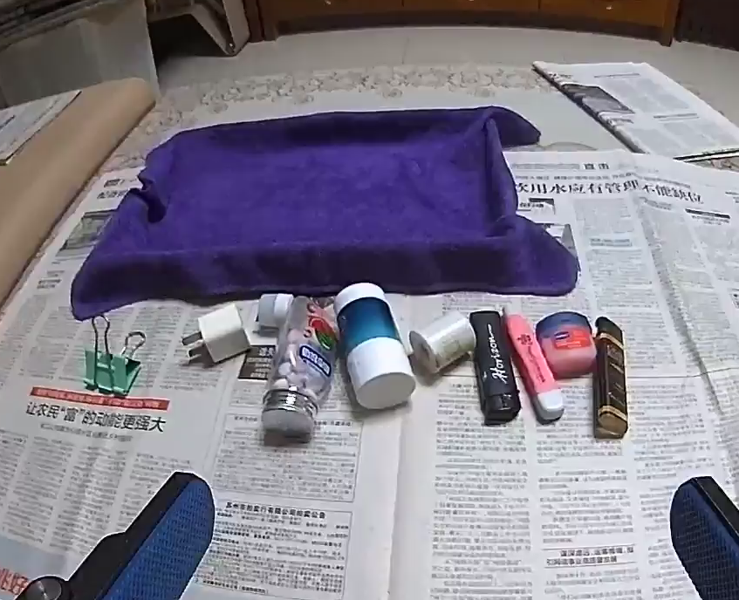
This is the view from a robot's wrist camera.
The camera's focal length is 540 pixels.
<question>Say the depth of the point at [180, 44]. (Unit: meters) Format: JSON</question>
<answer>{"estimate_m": 2.189}</answer>
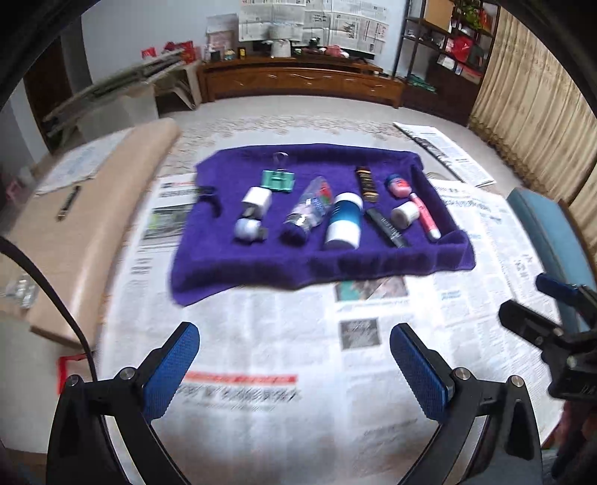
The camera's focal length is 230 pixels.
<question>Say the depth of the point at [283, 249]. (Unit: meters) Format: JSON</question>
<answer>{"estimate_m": 0.259}</answer>
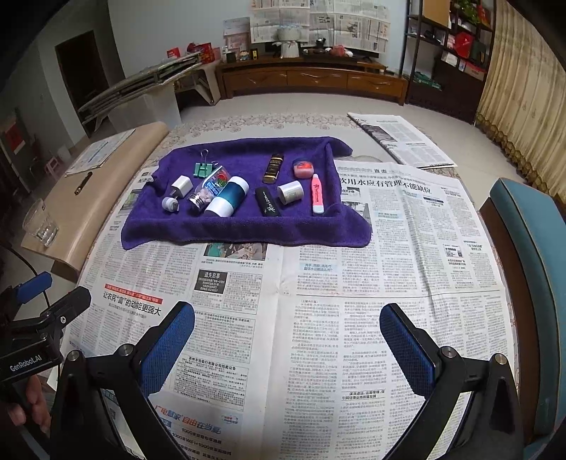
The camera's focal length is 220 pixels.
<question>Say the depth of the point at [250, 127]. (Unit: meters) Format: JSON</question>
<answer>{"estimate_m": 0.500}</answer>
